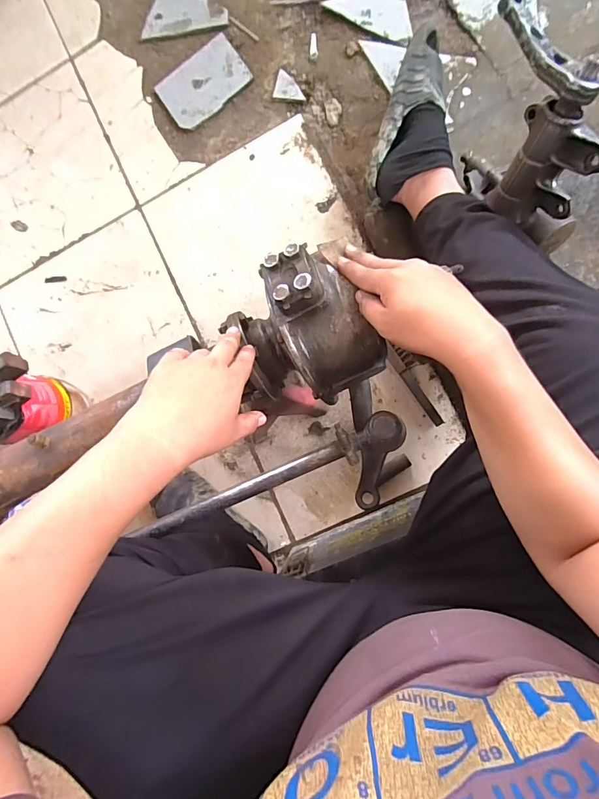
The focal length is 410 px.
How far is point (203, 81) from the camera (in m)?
0.856
